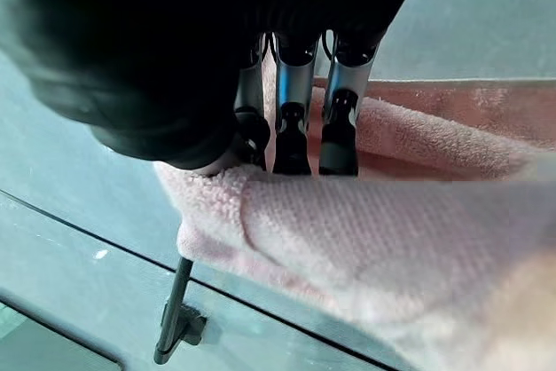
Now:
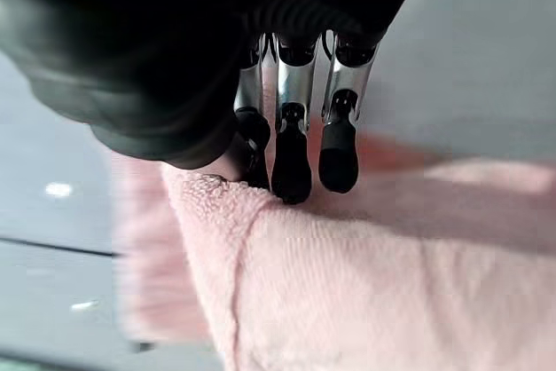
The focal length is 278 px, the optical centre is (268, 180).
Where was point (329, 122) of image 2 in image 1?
on the gripper
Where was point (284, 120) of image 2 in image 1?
on the gripper
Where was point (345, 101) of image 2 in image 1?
on the gripper
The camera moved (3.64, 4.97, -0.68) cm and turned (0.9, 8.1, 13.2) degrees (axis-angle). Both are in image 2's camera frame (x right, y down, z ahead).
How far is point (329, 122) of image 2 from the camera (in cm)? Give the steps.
Match in image 1: it moves with the camera, so can't triangulate
Depth ≈ 14.4 cm
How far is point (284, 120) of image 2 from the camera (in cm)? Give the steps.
Match in image 1: it moves with the camera, so can't triangulate
Depth ≈ 14.0 cm
